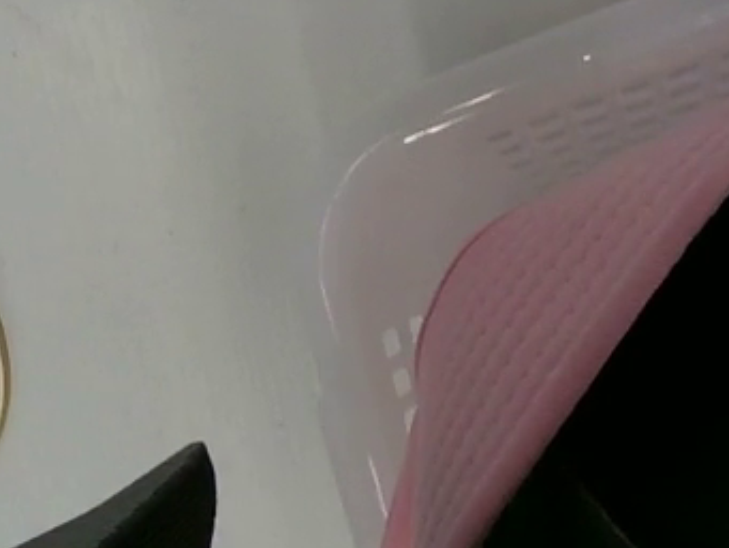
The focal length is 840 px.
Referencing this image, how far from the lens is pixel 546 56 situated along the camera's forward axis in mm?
272

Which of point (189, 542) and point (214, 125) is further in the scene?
point (214, 125)

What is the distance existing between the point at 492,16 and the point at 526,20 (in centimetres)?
1.1

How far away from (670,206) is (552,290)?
2.3 centimetres

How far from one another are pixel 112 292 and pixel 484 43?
0.17 metres

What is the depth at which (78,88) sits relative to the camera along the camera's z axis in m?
0.33

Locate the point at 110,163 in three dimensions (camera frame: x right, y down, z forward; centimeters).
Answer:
(-9.8, -4.2, 33.0)

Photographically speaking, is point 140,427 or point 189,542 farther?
point 140,427

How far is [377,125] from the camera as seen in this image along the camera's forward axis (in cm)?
29.4

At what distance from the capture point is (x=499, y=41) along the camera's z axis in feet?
0.91

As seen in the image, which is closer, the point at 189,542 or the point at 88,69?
the point at 189,542

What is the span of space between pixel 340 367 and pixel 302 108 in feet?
0.31

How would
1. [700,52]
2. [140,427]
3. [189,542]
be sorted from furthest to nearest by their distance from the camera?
[140,427] → [700,52] → [189,542]

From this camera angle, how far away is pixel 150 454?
343mm

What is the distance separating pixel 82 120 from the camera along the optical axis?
0.33 meters

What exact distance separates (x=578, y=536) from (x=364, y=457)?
0.20 m

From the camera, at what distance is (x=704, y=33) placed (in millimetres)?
254

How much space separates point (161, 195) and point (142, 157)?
1.6 cm

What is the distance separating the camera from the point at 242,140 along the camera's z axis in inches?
12.23

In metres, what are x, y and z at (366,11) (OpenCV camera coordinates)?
(0.001, -0.087, 0.290)

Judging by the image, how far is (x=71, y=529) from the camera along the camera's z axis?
10.4 cm

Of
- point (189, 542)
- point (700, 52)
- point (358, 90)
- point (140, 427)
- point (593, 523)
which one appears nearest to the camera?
point (593, 523)

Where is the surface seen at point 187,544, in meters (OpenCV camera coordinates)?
(-0.030, 0.045, 0.136)
